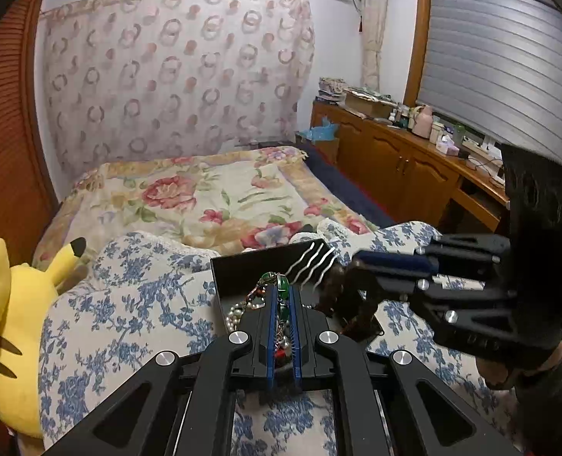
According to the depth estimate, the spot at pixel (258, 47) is 1511 millimetres from the camera.
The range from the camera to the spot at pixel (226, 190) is 1005 millimetres.
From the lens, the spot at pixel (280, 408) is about 168 millimetres away.
